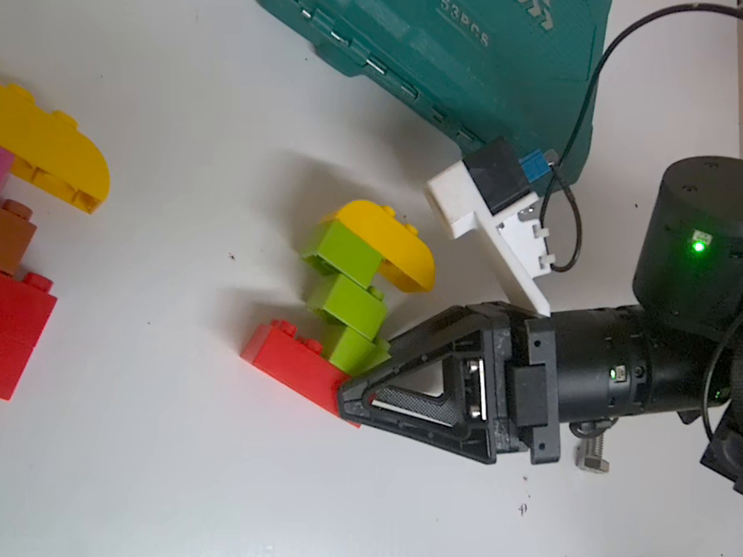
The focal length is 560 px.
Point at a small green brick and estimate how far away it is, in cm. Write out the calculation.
Position in the image: (336, 254)
Opposite edges: (313, 238), (376, 273)
Size in the image = sqrt((376 - 313)^2 + (273 - 238)^2) = 72 px
True size ≈ 3.6 cm
Depth = focal length * true size / size in the image = 560 * 3.6 / 72 = 28.0 cm
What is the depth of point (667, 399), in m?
0.287
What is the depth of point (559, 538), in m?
0.432
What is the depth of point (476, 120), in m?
0.338
